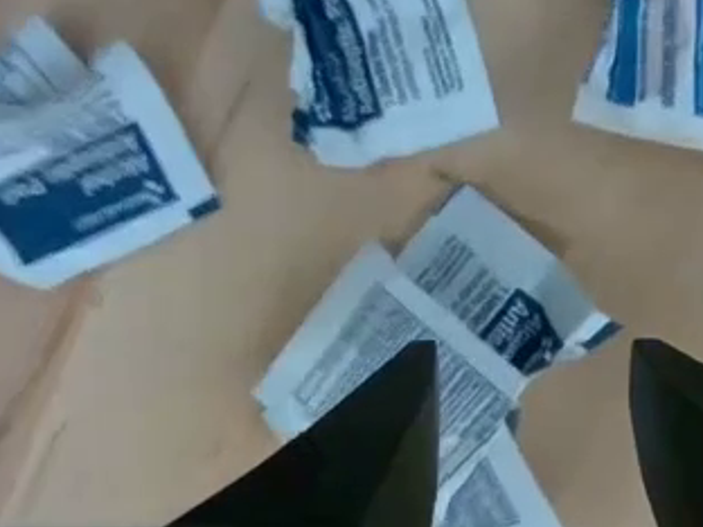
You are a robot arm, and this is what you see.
straight-line distance point 334,388 to point 652,260 (inches) = 2.9
distance camera to point 627,458 (inches) = 6.0
point 679,451 vs point 156,467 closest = point 679,451
point 566,471 distance from viewpoint (inches) = 6.1
depth to point 652,260 (inches) = 5.9
point 550,374 depth (from camera) (inches) = 6.1
distance from point 627,458 to point 679,451 (inches) = 3.0
lens-to-point 334,388 distance (inches) = 6.2
